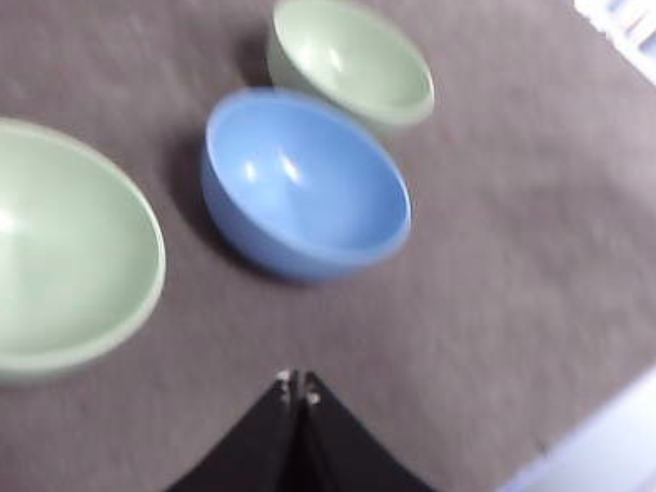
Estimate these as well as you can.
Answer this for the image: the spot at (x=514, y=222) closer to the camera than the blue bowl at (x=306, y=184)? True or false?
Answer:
false
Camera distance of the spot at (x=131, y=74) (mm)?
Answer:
About 522 millimeters.
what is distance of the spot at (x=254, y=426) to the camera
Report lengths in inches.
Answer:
4 inches or so.
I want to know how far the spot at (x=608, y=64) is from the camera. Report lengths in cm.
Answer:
Roughly 98 centimeters.
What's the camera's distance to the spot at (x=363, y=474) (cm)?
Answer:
9 centimeters, roughly.
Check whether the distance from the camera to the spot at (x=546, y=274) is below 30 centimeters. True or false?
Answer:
false
